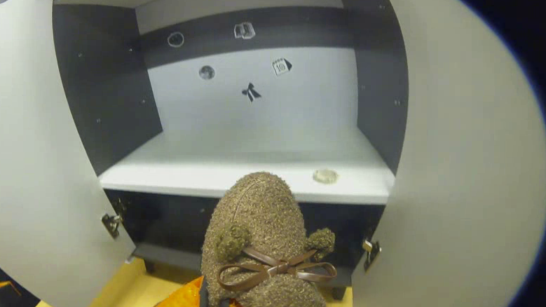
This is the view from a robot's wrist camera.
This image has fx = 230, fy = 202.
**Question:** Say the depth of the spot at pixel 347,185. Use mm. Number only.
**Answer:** 278

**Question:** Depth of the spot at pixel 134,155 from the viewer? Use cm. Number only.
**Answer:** 40.6

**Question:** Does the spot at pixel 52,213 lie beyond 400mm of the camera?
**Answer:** No

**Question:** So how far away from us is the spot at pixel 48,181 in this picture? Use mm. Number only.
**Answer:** 202

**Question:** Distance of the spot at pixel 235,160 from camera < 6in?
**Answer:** No

